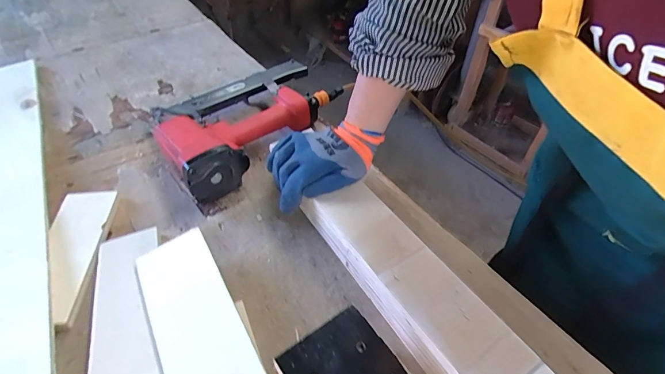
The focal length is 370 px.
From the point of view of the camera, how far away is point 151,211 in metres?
0.548

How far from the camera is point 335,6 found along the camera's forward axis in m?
1.920

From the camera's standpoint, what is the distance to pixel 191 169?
494mm

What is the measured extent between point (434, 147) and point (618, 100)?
53.84 inches

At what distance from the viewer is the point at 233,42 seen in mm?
857

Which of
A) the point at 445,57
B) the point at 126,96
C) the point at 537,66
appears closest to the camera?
the point at 537,66

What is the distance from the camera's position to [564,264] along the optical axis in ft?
1.705

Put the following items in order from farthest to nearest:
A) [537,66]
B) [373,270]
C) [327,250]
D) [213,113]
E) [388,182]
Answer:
1. [213,113]
2. [388,182]
3. [327,250]
4. [373,270]
5. [537,66]

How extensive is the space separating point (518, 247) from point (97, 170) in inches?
28.06

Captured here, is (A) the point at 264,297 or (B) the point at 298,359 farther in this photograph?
(A) the point at 264,297

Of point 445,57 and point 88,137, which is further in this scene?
point 88,137

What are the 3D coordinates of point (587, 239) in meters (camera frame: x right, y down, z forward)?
(0.326, 0.067, 0.475)

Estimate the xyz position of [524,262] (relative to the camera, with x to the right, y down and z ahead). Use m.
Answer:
(0.312, 0.123, 0.601)

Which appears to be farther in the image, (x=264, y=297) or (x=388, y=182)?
(x=388, y=182)

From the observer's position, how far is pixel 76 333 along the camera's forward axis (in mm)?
419

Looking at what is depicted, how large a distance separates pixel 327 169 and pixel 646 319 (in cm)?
42.1

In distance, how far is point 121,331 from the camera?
0.394 metres

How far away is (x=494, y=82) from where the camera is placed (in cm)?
154.9

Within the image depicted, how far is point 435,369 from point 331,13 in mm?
1915

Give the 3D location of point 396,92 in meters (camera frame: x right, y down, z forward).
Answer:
(0.079, -0.116, 0.456)

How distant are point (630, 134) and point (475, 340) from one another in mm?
224

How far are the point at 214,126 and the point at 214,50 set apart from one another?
0.349 metres

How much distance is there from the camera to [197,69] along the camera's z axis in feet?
2.699
